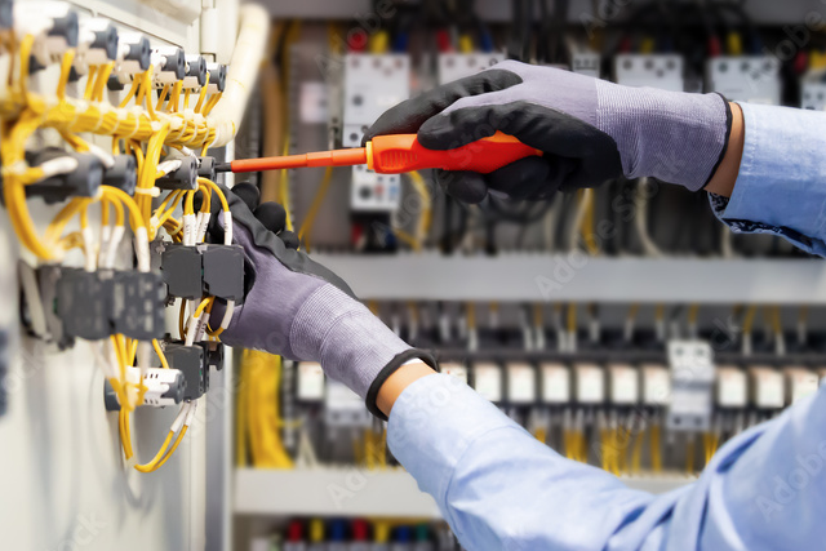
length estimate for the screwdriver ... 184 mm.
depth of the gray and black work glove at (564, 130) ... 543 mm.
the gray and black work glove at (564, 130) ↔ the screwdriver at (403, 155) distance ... 93 mm.
